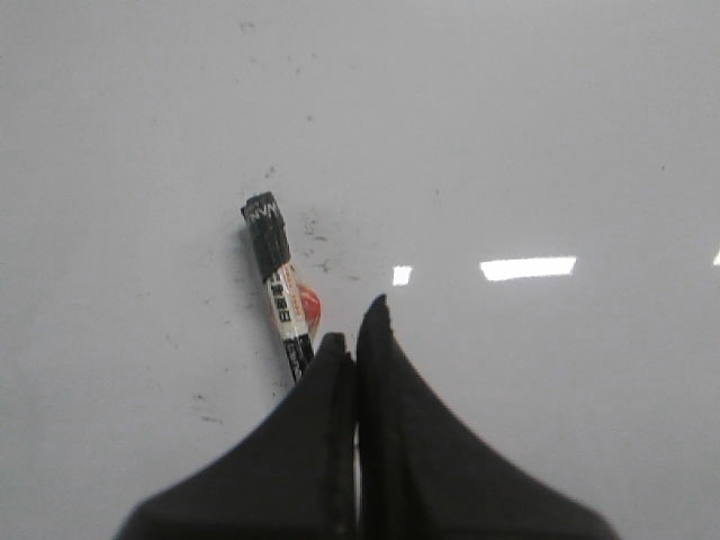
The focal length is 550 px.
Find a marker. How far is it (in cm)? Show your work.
Position in the image: (261, 213)
Edges: (266, 291), (295, 282)
Size in pixels = sqrt((295 - 266)**2 + (291 - 282)**2) = 30 px
True size ~ 1.7 cm
Distance = focal length * true size / size in pixels = 550 * 1.7 / 30 = 31.2 cm
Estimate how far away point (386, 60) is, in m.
0.35
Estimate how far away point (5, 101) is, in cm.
34.4
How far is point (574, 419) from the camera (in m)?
0.32
